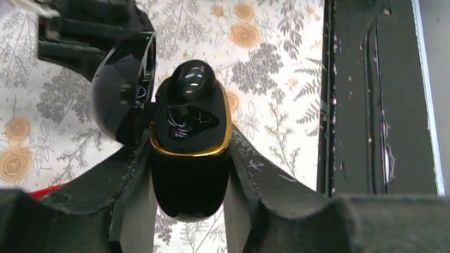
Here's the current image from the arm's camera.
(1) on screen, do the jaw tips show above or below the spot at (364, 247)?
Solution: above
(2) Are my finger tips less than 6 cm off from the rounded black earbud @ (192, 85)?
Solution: yep
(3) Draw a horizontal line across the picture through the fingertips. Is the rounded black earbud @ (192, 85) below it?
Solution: nope
